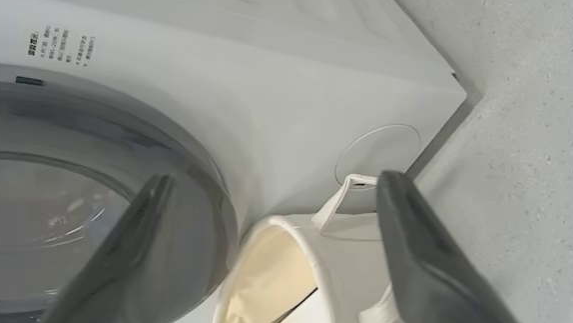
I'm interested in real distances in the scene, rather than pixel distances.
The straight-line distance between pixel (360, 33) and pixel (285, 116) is 15.9 centimeters.
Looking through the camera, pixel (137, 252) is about 9.0 centimeters away.
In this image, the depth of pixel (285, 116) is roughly 48.7 centimeters.
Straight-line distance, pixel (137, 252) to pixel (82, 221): 56.4 centimeters.
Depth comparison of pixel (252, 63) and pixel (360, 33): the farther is pixel (360, 33).
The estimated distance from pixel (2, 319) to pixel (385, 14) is 63.9 centimeters.
